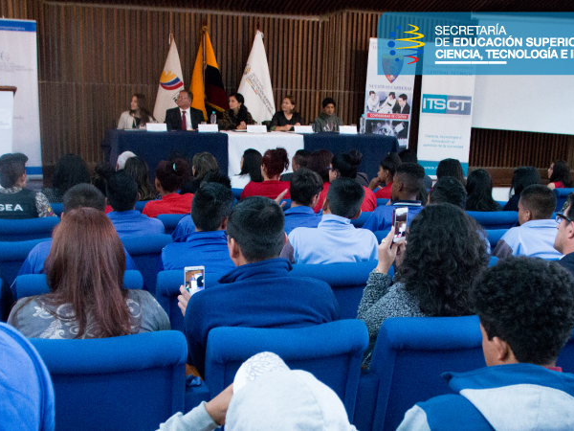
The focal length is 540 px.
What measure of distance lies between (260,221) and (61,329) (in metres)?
0.67

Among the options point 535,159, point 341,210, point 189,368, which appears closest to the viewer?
point 189,368

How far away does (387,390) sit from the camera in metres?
1.53

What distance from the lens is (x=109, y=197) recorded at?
112 inches

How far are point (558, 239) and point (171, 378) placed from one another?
1547 mm

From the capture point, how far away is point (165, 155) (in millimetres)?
6565

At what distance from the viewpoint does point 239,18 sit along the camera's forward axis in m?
8.81

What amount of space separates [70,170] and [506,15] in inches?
306

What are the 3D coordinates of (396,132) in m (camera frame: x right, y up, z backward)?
(1.78, 1.35, -8.90)

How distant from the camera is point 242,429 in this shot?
573mm

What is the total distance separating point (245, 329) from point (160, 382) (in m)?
0.25

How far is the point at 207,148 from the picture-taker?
262 inches

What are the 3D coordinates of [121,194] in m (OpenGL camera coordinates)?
(-0.88, 0.11, -2.85)

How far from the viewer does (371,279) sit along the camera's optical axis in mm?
1869

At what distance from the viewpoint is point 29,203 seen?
3.21 metres

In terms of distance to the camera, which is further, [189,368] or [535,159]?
[535,159]

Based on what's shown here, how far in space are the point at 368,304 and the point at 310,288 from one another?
0.31 metres

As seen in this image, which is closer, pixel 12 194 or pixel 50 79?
pixel 12 194

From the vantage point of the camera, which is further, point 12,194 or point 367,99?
point 367,99

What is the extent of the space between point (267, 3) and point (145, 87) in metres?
2.37

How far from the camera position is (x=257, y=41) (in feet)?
28.0

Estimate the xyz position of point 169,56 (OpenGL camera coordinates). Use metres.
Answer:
(-1.79, 2.43, -8.21)

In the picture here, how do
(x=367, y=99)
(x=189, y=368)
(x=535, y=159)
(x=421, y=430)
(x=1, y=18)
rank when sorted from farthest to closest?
(x=535, y=159), (x=367, y=99), (x=1, y=18), (x=189, y=368), (x=421, y=430)
